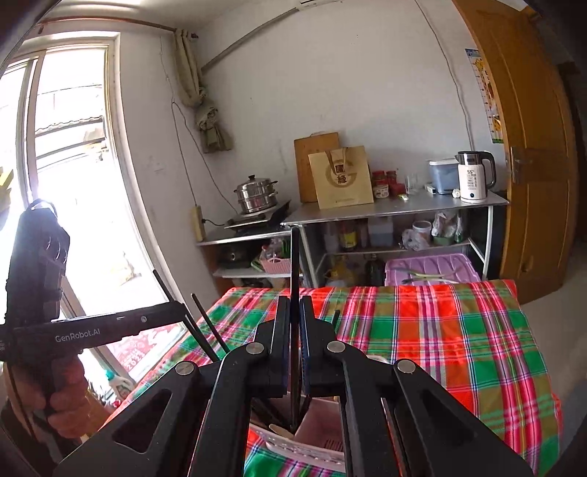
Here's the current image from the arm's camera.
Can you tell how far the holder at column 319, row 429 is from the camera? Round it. ~20 centimeters
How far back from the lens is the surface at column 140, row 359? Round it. ~131 centimeters
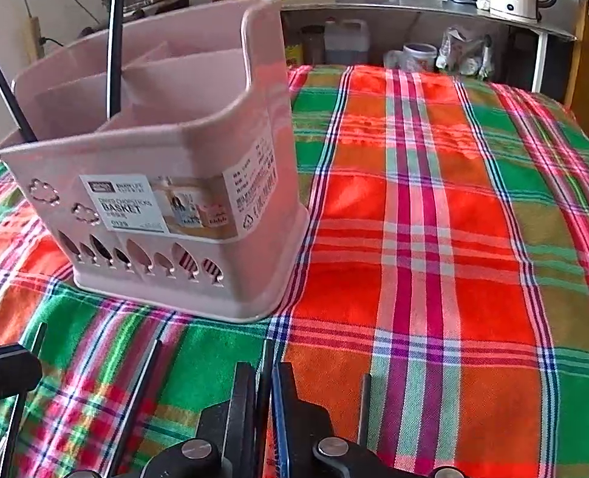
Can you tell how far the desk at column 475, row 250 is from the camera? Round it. ~21 centimeters
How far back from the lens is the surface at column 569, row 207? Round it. ~23 centimeters
